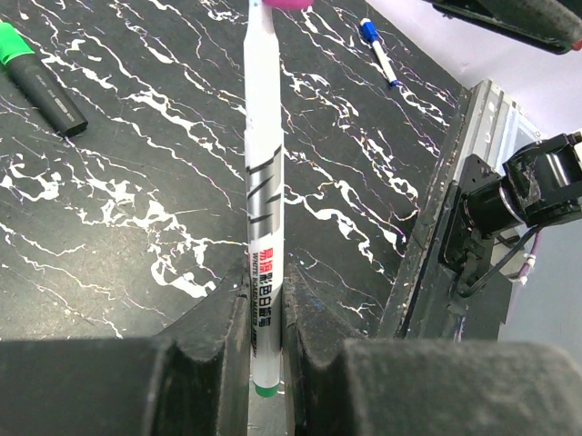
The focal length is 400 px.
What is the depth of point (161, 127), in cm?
37.1
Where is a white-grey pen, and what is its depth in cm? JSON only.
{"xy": [263, 173], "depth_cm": 9.8}
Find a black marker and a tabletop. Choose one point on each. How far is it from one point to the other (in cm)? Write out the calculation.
Black marker: at (41, 84), depth ~ 32.0 cm
Tabletop: at (104, 236), depth ~ 31.2 cm
Difference in the image plane ~ 13.7 cm
Depth difference = 32.0 - 31.2 = 0.8 cm
Distance = sqrt(difference in the image plane**2 + depth difference**2) = sqrt(13.7**2 + 0.8**2) = 13.7 cm
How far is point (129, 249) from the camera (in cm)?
31.7
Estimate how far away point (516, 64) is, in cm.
62.2
